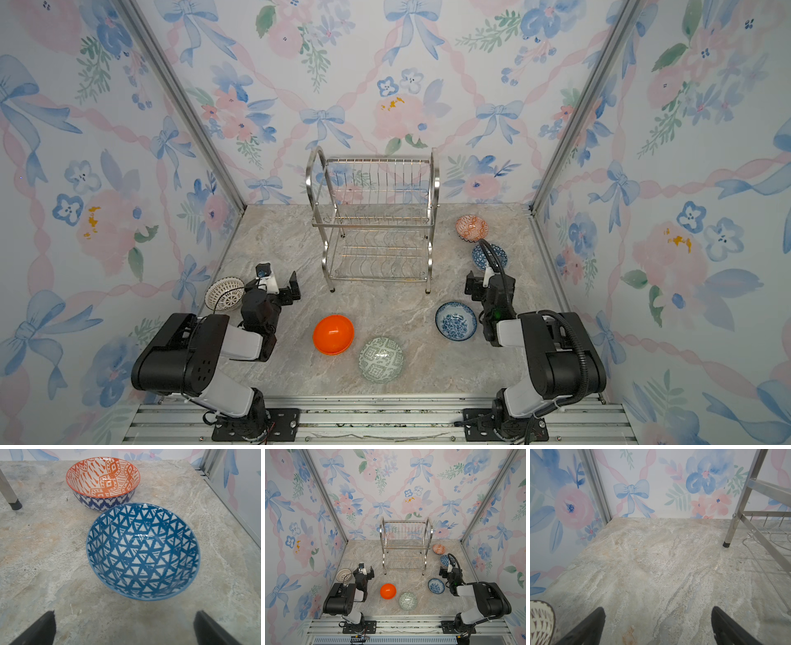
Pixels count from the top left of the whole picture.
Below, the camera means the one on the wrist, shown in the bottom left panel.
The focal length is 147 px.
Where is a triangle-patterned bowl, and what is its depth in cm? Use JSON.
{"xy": [143, 552], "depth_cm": 20.1}
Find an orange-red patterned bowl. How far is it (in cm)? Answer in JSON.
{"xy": [103, 476], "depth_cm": 28.5}
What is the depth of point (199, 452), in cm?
41.7
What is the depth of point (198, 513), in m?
0.273
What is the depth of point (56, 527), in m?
0.237
